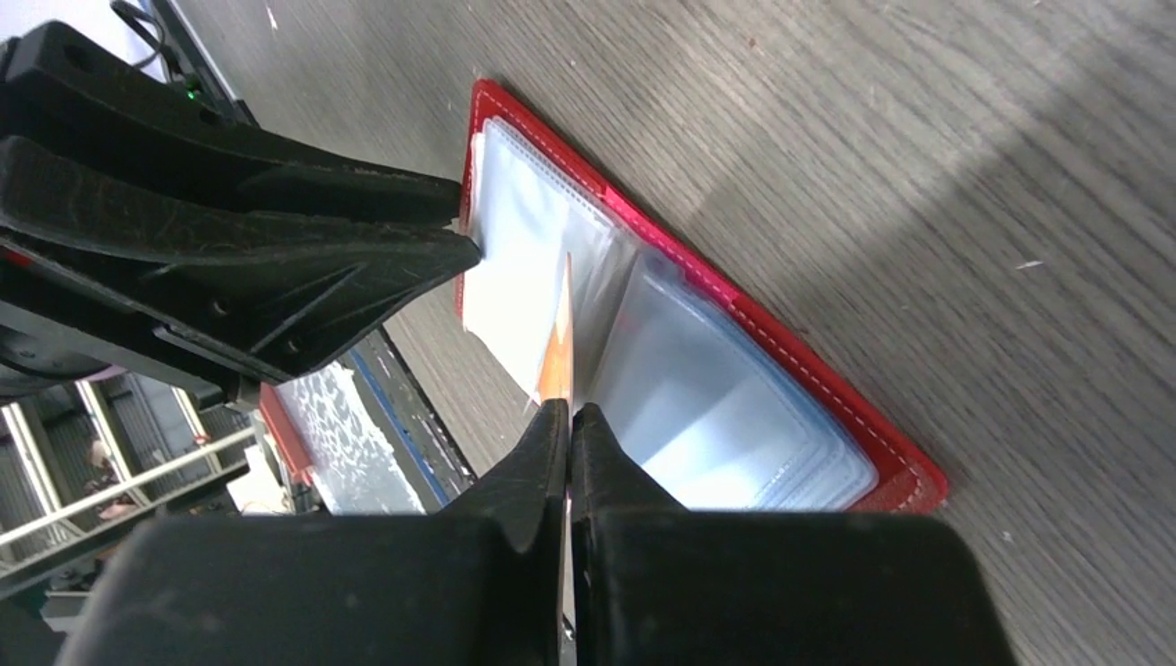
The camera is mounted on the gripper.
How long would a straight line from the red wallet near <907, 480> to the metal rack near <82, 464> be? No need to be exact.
About 425 cm.
